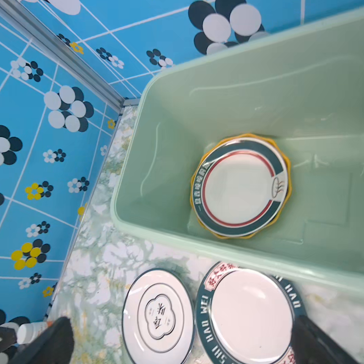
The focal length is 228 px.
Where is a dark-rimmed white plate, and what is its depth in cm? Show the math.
Position in the image: (241, 186)
Endpoints: (199, 222), (281, 153)
Apparent span = sqrt((281 - 199)^2 + (222 - 153)^2) = 107 px
Actual span ≈ 18.6 cm
Depth = focal length * actual span / apparent span = 228 * 18.6 / 107 = 39.6 cm
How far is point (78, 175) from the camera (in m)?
0.757
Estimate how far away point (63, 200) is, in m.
0.729
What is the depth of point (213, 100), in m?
0.393
